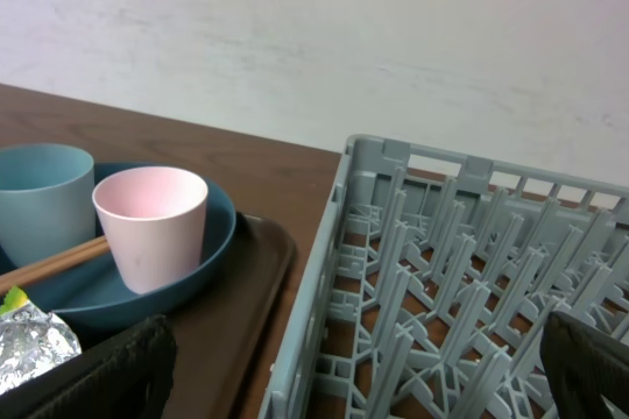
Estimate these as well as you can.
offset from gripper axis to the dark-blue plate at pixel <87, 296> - left by 8 inches and down by 4 inches
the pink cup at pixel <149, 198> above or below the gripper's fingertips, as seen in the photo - above
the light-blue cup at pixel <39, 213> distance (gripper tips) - 11 inches
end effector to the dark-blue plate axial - 6 inches
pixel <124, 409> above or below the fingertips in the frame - below
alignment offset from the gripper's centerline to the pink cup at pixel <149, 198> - left by 6 inches and down by 2 inches
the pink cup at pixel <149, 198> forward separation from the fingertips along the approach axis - 8 inches
